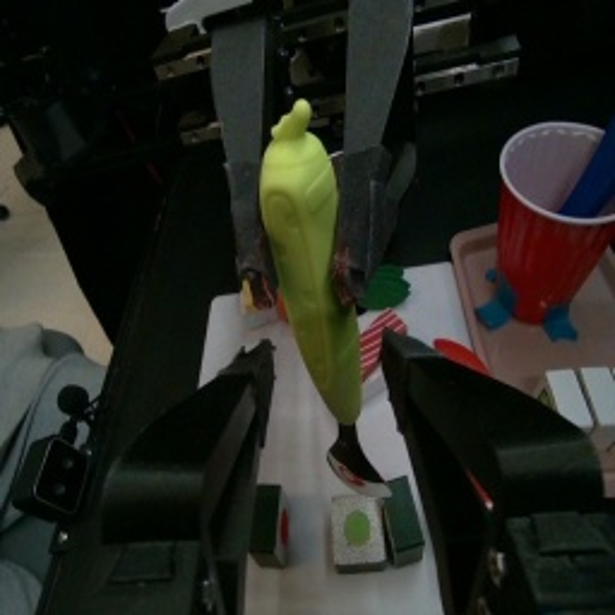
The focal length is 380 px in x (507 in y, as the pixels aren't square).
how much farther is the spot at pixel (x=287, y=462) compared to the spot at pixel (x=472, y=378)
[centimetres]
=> 23.1
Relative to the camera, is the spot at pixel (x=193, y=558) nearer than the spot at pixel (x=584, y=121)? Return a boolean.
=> true
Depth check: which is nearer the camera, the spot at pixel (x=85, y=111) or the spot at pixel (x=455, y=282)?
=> spot at pixel (x=455, y=282)
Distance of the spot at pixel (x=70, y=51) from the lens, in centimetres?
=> 56.3
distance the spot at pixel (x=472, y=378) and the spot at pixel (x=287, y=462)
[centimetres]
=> 25.5
